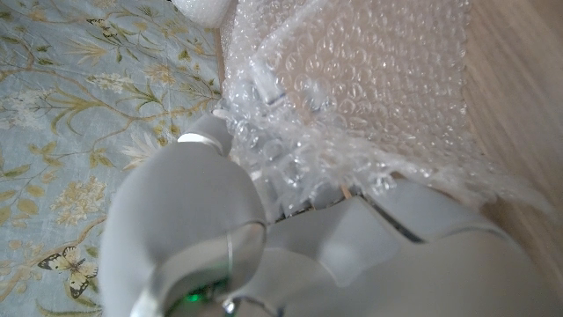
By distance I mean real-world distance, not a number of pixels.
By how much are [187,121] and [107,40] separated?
1.131 feet

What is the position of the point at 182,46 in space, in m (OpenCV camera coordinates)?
(-0.366, -0.417, 0.757)

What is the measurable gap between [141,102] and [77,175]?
24.5 centimetres

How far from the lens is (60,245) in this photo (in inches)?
13.96

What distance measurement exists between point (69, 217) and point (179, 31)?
0.712m

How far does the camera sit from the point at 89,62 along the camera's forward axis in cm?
55.2

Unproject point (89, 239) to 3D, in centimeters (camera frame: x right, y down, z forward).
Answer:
(-36.3, 13.4, 37.8)

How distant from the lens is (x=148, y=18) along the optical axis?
741mm

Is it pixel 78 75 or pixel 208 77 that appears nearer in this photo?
pixel 78 75

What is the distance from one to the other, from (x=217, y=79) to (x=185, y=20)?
0.302 m

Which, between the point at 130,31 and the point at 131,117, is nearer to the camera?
the point at 131,117

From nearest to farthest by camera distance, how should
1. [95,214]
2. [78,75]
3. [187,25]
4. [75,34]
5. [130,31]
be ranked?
[95,214], [78,75], [75,34], [130,31], [187,25]

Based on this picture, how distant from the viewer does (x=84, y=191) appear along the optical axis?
1.335ft

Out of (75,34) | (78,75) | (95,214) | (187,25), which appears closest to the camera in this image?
(95,214)

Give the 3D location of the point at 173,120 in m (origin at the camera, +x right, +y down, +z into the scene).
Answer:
(-0.315, -0.121, 0.596)

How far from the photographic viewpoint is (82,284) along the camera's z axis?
35.0cm

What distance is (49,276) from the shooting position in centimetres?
33.3

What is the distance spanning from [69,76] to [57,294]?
47.8cm

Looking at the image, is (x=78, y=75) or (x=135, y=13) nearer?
(x=78, y=75)

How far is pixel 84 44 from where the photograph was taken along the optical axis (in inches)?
22.70

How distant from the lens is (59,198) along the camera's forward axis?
15.03 inches

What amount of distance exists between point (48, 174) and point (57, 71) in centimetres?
27.9

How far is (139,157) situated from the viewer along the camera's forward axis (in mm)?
496
